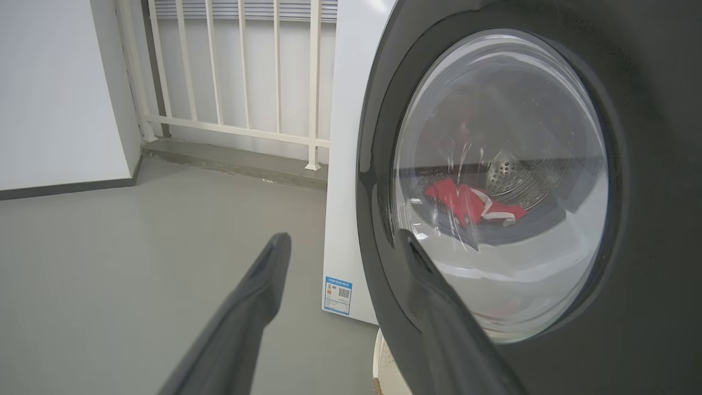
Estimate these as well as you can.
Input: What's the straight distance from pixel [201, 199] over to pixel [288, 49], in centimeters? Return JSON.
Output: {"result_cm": 72.6}
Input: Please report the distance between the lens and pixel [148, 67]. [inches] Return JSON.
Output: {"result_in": 50.9}
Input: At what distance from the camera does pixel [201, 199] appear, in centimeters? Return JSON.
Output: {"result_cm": 114.2}
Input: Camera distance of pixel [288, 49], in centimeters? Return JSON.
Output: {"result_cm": 108.2}
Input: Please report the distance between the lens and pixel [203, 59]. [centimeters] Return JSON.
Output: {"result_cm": 119.8}
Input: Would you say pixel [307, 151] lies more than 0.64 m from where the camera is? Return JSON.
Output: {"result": true}
